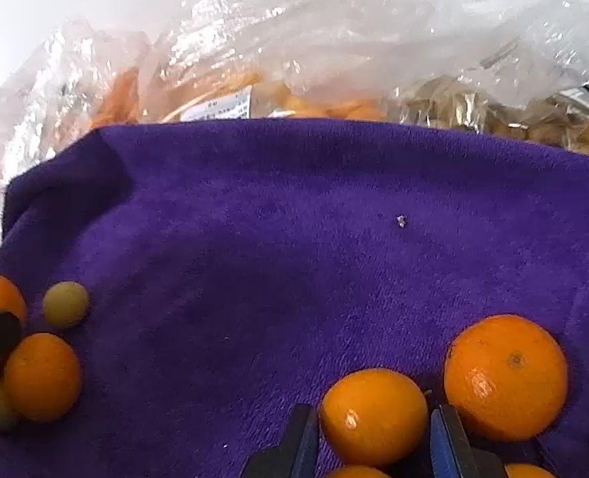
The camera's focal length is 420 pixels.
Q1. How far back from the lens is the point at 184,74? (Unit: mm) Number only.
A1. 259

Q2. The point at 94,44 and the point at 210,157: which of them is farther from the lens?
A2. point at 94,44

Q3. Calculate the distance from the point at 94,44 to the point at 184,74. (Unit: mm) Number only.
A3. 112

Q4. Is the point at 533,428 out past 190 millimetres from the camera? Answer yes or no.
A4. No.

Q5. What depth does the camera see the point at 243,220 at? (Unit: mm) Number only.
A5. 217

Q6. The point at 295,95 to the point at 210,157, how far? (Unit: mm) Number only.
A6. 61

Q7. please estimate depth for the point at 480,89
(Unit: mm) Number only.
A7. 189

